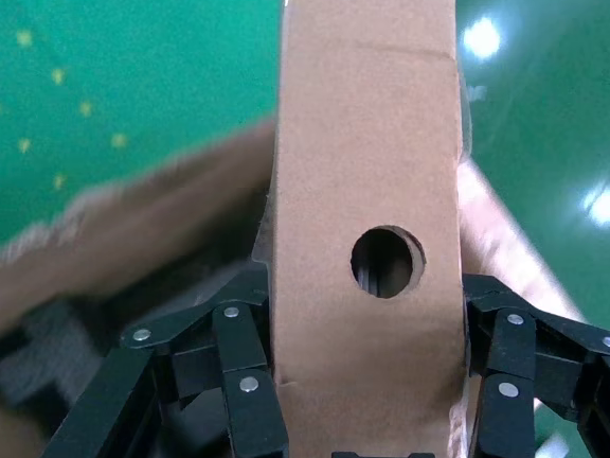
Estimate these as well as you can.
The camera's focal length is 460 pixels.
Point <21, 228> lies at roughly 50.7 cm from the camera.
A straight line from point <21, 228> to point <198, 295> would be 19.7 cm long.
From the viewpoint of this photo, point <141, 231> is 41.3 cm away.
The range from the camera to point <215, 172> is 39.3 cm.
Seen from the camera, of point <198, 295> and point <591, 38> the further one is point <591, 38>.
